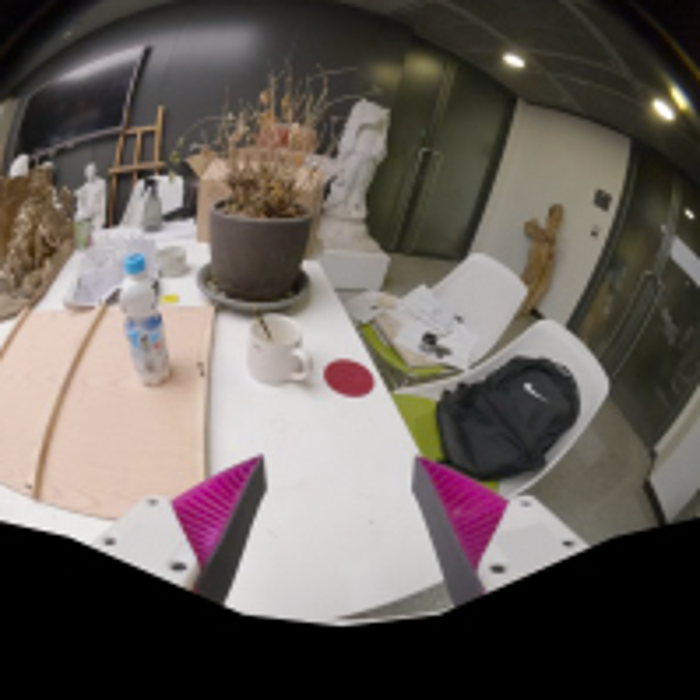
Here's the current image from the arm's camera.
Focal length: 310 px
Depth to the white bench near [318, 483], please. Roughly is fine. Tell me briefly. Roughly 0.37 metres.
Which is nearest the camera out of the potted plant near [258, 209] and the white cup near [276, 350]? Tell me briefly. Looks like the white cup.
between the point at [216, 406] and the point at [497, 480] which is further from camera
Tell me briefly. The point at [497, 480], it's more distant.
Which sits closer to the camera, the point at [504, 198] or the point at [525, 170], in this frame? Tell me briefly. The point at [525, 170] is closer.
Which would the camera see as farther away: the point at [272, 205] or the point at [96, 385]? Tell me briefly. It would be the point at [272, 205].
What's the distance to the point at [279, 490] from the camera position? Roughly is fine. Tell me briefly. Roughly 0.35 metres.
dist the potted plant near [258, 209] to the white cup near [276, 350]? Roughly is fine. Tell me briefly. Around 0.31 metres.
